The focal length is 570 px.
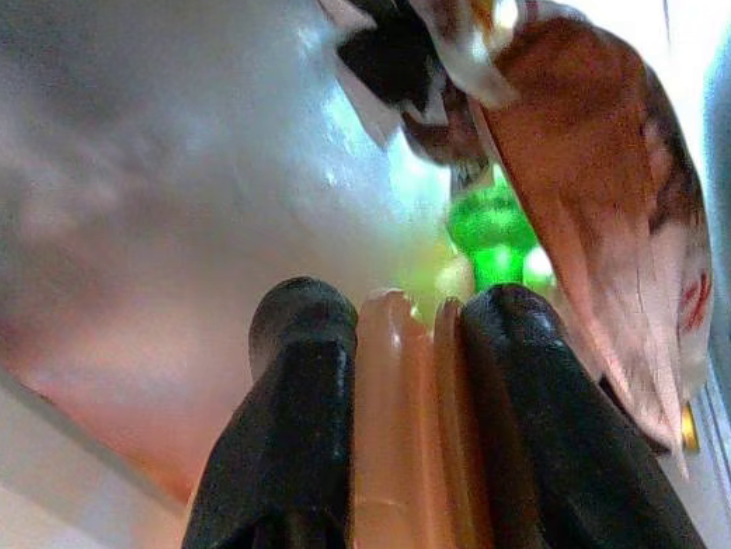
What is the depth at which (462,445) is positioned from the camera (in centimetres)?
7.4

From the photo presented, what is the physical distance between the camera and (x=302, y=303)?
3.63 inches

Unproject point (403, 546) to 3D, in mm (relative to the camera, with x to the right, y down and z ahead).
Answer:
(5, 33, 67)

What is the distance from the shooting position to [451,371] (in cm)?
8.5

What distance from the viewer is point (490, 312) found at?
0.287 ft

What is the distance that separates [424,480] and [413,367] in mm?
19

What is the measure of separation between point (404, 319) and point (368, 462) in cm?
3.0

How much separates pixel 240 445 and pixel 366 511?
0.02m

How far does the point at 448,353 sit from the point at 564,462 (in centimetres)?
3.5

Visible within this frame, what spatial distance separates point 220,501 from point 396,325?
4.2 centimetres

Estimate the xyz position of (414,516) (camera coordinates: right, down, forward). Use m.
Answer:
(0.006, 0.030, 0.068)

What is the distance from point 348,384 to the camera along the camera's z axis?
0.236ft

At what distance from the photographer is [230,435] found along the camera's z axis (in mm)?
66

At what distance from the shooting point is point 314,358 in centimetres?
7.3

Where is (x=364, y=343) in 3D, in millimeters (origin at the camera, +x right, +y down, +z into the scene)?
(0, 11, 88)

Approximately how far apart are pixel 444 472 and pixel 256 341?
4.0 centimetres

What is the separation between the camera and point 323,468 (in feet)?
0.19

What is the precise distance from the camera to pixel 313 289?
0.10 meters
